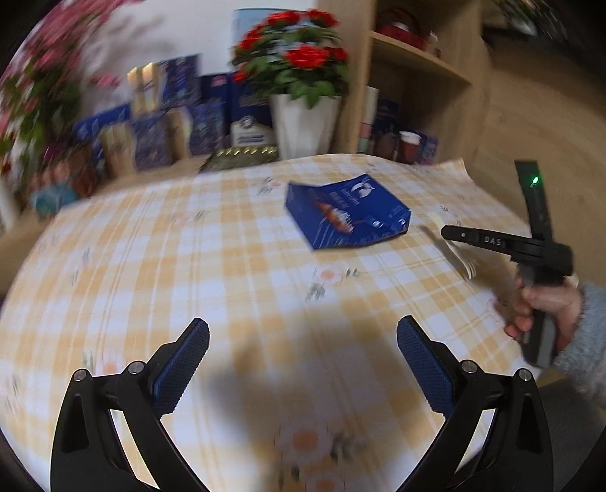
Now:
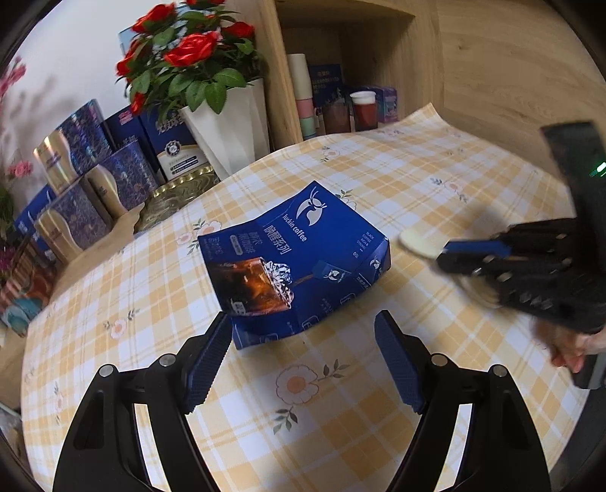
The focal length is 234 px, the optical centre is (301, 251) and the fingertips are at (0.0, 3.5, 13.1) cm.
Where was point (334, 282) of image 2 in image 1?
[376, 227]
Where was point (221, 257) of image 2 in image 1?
[299, 199]
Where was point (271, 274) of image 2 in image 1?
[338, 214]
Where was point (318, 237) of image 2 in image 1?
[367, 203]
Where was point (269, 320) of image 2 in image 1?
[332, 235]
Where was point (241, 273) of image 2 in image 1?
[319, 209]
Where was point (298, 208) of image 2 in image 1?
[353, 186]
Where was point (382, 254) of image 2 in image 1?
[407, 217]
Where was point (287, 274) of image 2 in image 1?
[348, 217]
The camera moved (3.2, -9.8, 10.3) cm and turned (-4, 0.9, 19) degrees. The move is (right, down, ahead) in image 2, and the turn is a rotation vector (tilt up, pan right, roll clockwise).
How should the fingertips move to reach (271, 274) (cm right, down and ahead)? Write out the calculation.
Same point in image 1: (338, 214)
Lens distortion: small
With the camera's turn undone = (338, 214) rotated by (4, -0.9, -19) degrees = (318, 188)
Shift in y = 188 - 274 = -86 px
Pixels from centre = 188 - 251 = -63 px
Depth = (focal length * move down - pixels from centre * move ahead) / shift = (234 * (-9.8) - (-63) * 10.3) / (-86) = (-2293.2 - (-648.9)) / (-86) = -1644.3 / (-86) = 19.1 cm
Right of the camera = (x - centre x) * depth / focal length = (271 - 301) * 19.1 / 234 = -2.4 cm
Down from the camera = (y - centre y) * depth / focal length = (274 - 251) * 19.1 / 234 = 1.9 cm
Offset = (right, down, depth) - fingertips = (-2.4, 1.9, 19.1) - (0.0, 3.5, 13.1) = (-2.4, -1.6, 6.0) cm
Between the fingers? no
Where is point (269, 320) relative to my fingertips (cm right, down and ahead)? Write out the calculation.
Same point in image 1: (332, 235)
Lens distortion: small
With the camera's turn undone = (332, 235) rotated by (4, -0.9, -19) degrees = (319, 210)
Shift in y = 210 - 320 = -110 px
Pixels from centre = 210 - 251 = -41 px
Depth = (focal length * move down - pixels from centre * move ahead) / shift = (234 * (-9.8) - (-41) * 10.3) / (-110) = (-2293.2 - (-422.3)) / (-110) = -1870.9 / (-110) = 17.0 cm
Right of the camera ~ -2.4 cm
Down from the camera ~ 5.2 cm
Offset = (right, down, depth) - fingertips = (-2.4, 5.2, 17.0) - (0.0, 3.5, 13.1) = (-2.4, 1.7, 3.9) cm
Between the fingers? no
